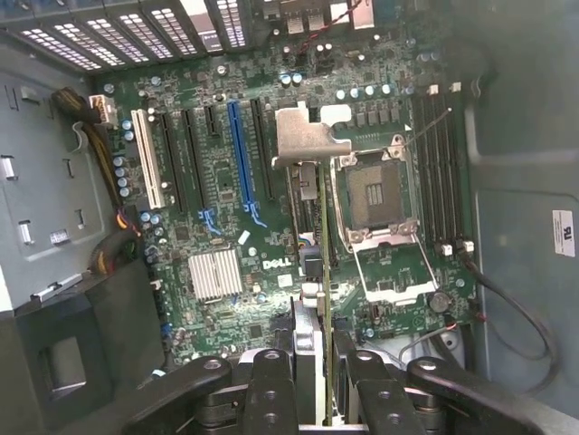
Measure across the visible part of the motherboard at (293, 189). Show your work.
Real span ≈ 30.7 cm
Edges: (137, 209), (466, 167)
Span in pixels = √((466 − 137)² + (209 − 167)²) = 332 px
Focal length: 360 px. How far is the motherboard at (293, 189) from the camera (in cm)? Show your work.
Distance = focal length × real span / span in pixels = 360 × 30.7 / 332 = 33.3 cm
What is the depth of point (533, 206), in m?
0.258
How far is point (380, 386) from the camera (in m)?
0.089
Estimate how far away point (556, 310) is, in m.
0.249
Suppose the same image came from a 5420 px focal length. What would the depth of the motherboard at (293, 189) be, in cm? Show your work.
Distance = focal length × real span / span in pixels = 5420 × 30.7 / 332 = 501.2 cm
